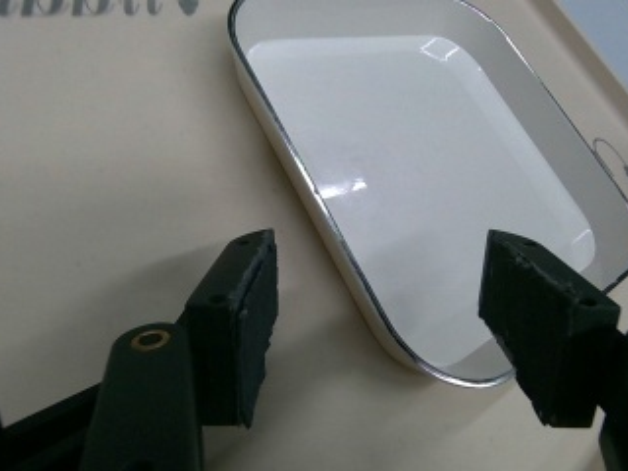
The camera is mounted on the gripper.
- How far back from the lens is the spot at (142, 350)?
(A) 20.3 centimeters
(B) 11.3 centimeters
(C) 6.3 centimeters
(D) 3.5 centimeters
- (C) 6.3 centimeters
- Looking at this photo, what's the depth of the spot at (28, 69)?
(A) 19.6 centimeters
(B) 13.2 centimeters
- (B) 13.2 centimeters
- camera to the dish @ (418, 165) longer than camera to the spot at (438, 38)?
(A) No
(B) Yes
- (A) No
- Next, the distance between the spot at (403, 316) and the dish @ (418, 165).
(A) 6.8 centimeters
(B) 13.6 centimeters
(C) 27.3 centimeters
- (A) 6.8 centimeters
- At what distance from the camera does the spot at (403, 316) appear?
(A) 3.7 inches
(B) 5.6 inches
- (B) 5.6 inches
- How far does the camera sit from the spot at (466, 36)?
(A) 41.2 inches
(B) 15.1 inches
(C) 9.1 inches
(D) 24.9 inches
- (C) 9.1 inches
